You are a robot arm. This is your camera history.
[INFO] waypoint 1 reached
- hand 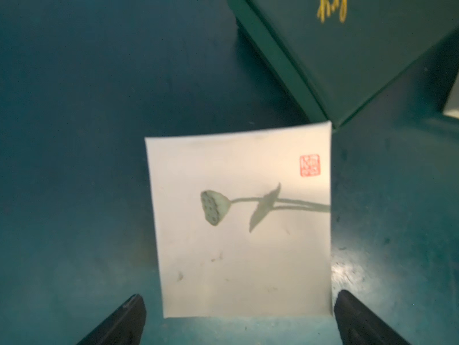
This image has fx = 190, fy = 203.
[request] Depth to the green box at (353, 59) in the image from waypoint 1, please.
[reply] 8.3 cm.
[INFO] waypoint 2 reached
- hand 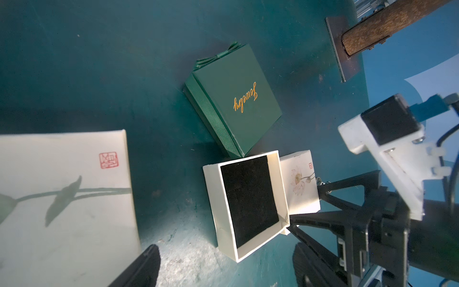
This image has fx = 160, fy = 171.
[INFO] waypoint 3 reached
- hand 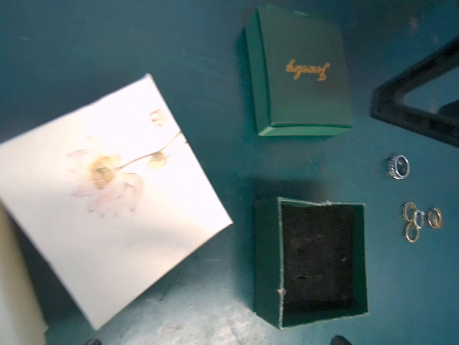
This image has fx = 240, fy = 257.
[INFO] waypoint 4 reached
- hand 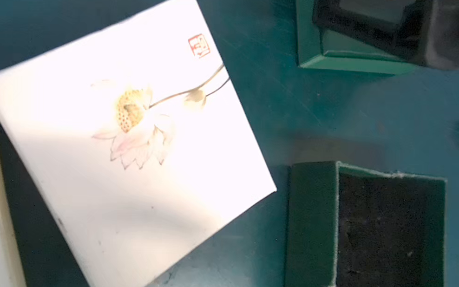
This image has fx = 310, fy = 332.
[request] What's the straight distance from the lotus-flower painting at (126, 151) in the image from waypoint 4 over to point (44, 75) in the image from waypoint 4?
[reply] 3.8 cm.
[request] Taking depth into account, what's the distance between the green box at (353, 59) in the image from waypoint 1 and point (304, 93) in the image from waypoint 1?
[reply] 2.2 cm.
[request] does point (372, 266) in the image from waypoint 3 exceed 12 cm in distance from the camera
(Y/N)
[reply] Y.
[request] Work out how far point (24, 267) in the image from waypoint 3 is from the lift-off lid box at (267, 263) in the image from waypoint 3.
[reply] 14.6 cm.
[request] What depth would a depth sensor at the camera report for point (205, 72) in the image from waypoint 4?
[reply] 13.1 cm.
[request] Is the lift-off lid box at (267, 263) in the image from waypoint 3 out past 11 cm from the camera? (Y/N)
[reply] Y.
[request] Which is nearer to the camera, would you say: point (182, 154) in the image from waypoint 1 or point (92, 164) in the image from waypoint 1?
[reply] Point (182, 154) in the image from waypoint 1.
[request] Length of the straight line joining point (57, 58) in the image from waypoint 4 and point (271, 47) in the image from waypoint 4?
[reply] 12.7 cm.
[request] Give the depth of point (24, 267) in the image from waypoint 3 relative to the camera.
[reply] 12.2 cm.
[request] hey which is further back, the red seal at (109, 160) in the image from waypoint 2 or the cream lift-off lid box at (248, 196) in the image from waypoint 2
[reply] The cream lift-off lid box.
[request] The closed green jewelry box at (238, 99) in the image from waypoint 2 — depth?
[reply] 15.5 cm.
